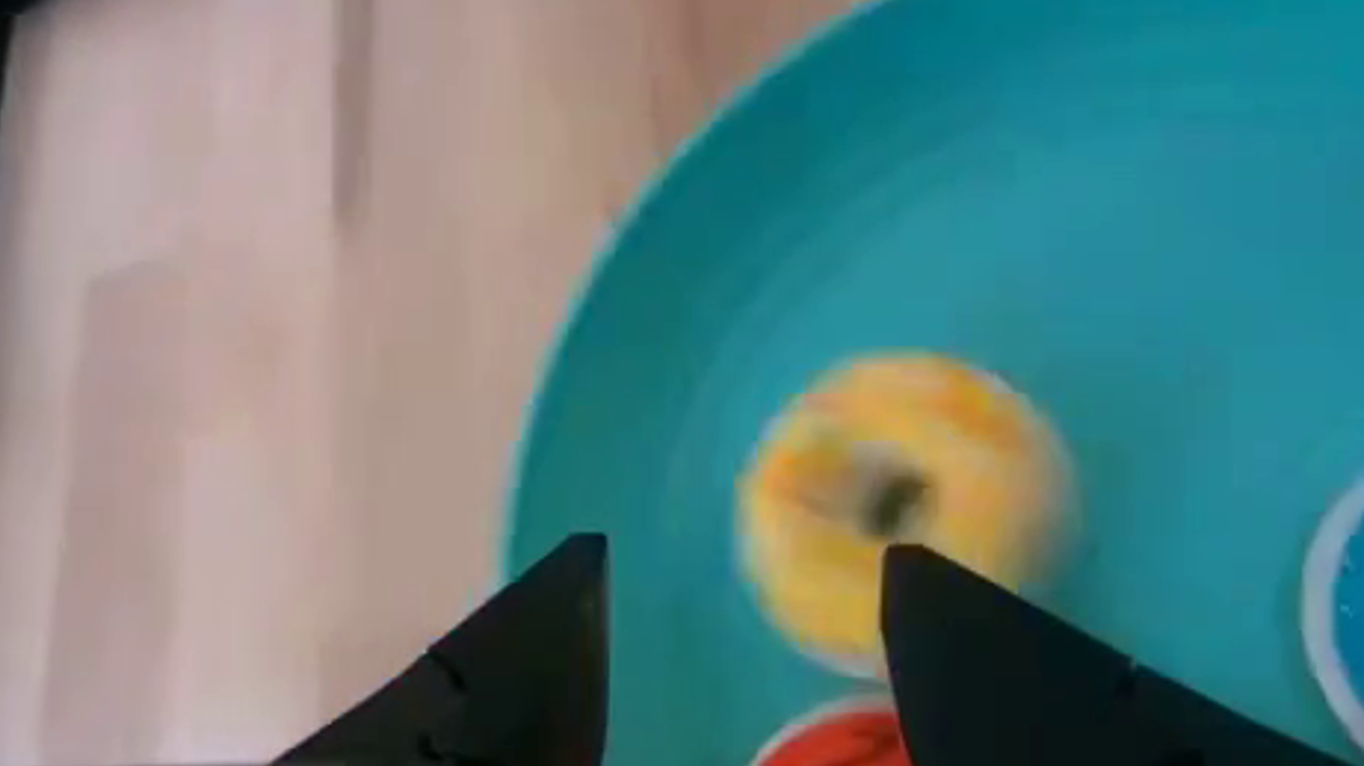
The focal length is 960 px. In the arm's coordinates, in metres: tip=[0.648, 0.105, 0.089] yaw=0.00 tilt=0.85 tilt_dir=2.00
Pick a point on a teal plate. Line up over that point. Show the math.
Teal plate: pixel (693, 317)
Spot straight below the gripper: (858, 641)
Gap right in the picture ≈ -0.027 m
Gap up in the picture ≈ 0.061 m
Picture right, in the arm's axes = (cos(yaw), sin(yaw)) = (cos(0.00), sin(0.00)) = (1.000, 0.000)
Picture up, in the arm's axes = (-sin(yaw), cos(yaw)) = (0.000, 1.000)
Move = gap right · picture right + gap up · picture up = -0.027 · (1.000, 0.000) + 0.061 · (0.000, 1.000) = (-0.027, 0.061) m
New position = tip + move = (0.648, 0.105) + (-0.027, 0.061) = (0.621, 0.166) m
Length of the move = √((-0.027)² + 0.061²) = 0.067 m
Lined up to begin with (within 0.02 m)? 0.067 ≥ 0.02, so no
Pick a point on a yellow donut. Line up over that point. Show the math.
Yellow donut: pixel (900, 501)
Spot straight below the gripper: (858, 641)
Gap right in the picture ≈ 0.008 m
Gap up in the picture ≈ 0.021 m
Picture right, in the arm's axes = (cos(yaw), sin(yaw)) = (cos(0.00), sin(0.00)) = (1.000, 0.000)
Picture up, in the arm's axes = (-sin(yaw), cos(yaw)) = (0.000, 1.000)
Move = gap right · picture right + gap up · picture up = 0.008 · (1.000, 0.000) + 0.021 · (0.000, 1.000) = (0.008, 0.021) m
New position = tip + move = (0.648, 0.105) + (0.008, 0.021) = (0.656, 0.126) m
Length of the move = √(0.008² + 0.021²) = 0.022 m
Lined up to begin with (within 0.02 m)? 0.022 ≥ 0.02, so no
